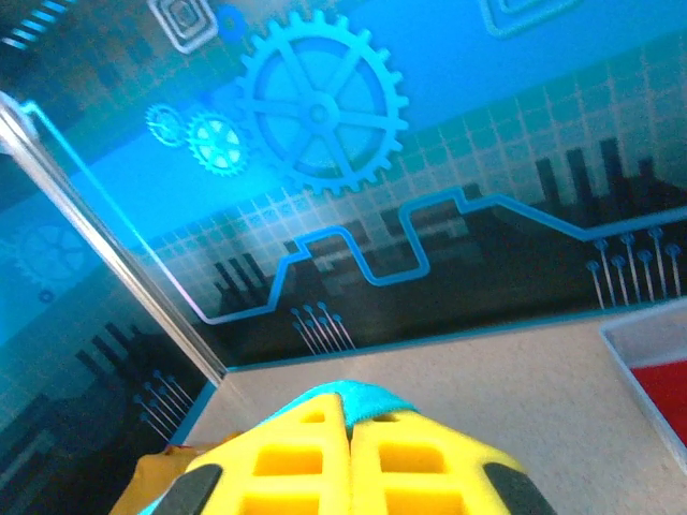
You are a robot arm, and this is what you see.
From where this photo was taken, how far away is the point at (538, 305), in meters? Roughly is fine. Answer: 0.76
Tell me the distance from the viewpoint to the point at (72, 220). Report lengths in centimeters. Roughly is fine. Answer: 92
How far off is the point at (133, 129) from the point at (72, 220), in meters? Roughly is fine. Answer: 0.29
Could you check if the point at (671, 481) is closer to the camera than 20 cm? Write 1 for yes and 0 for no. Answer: 0
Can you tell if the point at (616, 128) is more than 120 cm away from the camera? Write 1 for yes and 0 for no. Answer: 0
